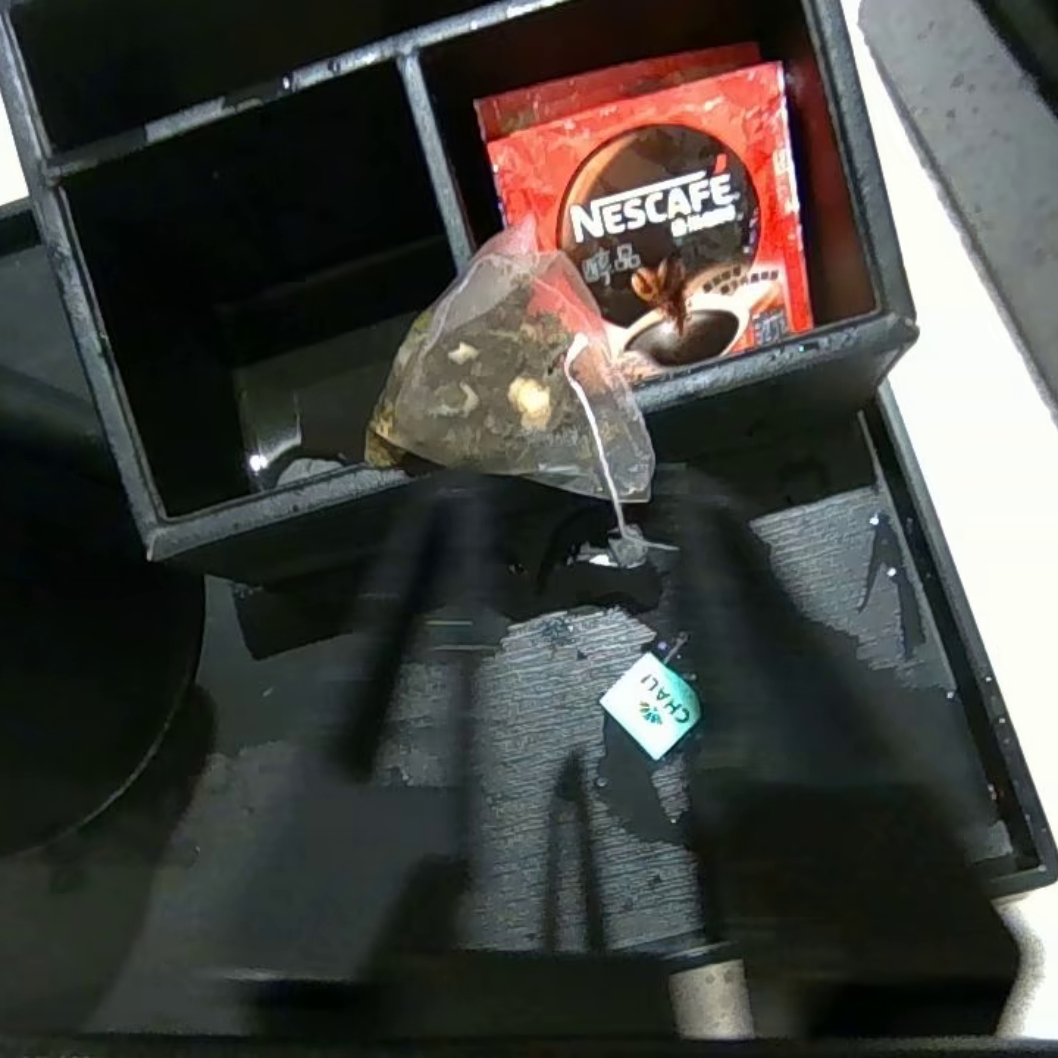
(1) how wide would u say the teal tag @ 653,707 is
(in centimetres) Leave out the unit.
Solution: 2.0
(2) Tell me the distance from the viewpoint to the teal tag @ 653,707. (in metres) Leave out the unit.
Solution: 0.231
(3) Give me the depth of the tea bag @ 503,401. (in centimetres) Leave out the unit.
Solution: 17.5
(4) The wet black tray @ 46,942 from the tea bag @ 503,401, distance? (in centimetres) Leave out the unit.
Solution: 18.8
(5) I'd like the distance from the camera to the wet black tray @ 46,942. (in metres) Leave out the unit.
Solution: 0.245
